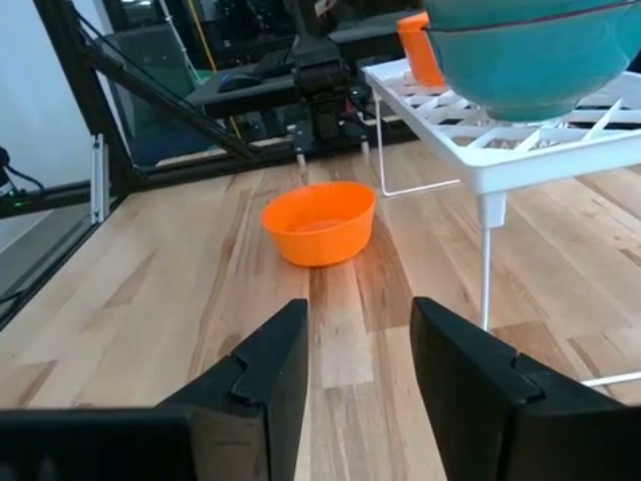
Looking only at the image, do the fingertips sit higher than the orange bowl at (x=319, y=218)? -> No.
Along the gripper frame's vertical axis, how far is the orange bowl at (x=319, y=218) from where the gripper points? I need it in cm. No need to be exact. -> Down by 10 cm.
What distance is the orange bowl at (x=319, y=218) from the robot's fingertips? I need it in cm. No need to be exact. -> 40 cm.
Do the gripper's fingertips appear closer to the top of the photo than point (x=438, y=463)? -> Yes.
